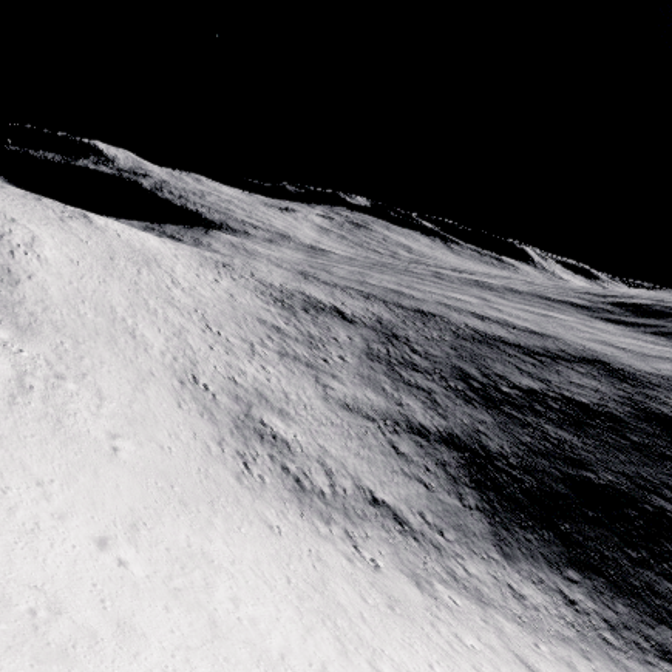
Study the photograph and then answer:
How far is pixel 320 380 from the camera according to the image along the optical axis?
157 feet

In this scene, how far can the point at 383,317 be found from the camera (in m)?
77.0

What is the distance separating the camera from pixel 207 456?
28.9 m

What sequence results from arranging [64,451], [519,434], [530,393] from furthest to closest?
[530,393] > [519,434] > [64,451]

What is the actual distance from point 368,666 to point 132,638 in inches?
365

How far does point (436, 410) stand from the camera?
168 feet

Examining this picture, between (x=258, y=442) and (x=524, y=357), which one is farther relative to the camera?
(x=524, y=357)

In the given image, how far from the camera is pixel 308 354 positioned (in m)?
52.8

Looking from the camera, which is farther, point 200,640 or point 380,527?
point 380,527

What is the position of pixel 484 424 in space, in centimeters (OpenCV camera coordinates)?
(1494, 874, 5128)

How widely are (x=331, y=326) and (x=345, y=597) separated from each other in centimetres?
4346

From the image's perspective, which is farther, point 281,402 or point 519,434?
point 519,434

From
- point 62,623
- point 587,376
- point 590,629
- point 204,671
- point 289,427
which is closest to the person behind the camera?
point 62,623

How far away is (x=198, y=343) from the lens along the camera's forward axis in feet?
137

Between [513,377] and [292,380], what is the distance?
111 feet

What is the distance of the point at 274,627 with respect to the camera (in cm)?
1754

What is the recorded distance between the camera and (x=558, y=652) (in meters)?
26.6

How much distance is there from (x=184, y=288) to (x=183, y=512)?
34.4m

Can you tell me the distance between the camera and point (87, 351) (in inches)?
1198

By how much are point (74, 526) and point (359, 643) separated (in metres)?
11.3

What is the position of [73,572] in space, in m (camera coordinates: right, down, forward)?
(-7.26, 6.48, 14.00)

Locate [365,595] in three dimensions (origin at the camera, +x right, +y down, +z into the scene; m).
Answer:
(1.35, 12.18, 24.47)

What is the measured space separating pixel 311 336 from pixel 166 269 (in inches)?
717
